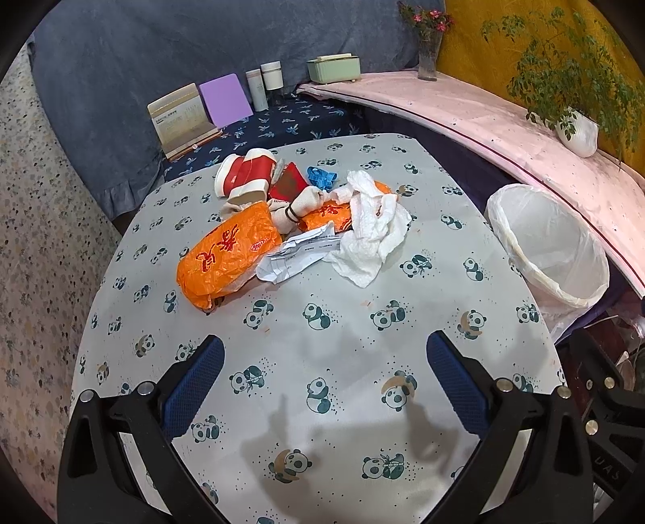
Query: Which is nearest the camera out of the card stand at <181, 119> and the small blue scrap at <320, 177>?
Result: Pretty sure it's the small blue scrap.
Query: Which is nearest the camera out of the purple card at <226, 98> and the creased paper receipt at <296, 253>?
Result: Pretty sure it's the creased paper receipt.
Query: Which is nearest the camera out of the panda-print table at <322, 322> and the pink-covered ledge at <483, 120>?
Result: Pretty sure it's the panda-print table.
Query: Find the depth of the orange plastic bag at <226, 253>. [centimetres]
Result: Depth: 26.2 centimetres.
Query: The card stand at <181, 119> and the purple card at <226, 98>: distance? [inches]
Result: Estimated: 7.7 inches.
